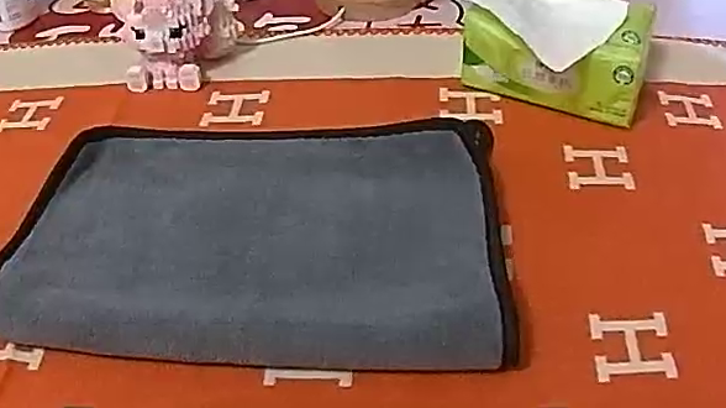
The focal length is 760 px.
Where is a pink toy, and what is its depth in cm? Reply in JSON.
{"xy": [171, 20], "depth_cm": 55.9}
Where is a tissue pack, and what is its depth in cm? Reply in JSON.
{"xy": [603, 88], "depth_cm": 50.1}
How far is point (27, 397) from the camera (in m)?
0.39
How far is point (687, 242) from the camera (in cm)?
43.6
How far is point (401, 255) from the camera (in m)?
0.43
